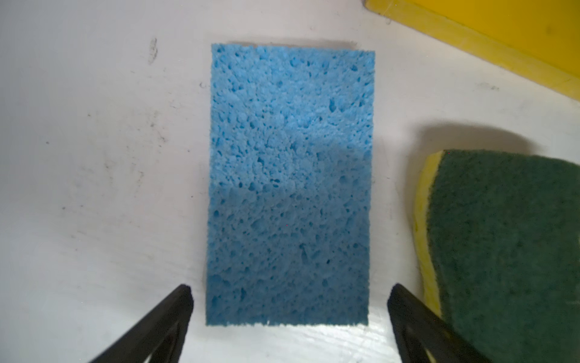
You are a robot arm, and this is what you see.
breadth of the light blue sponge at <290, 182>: 7.3 centimeters
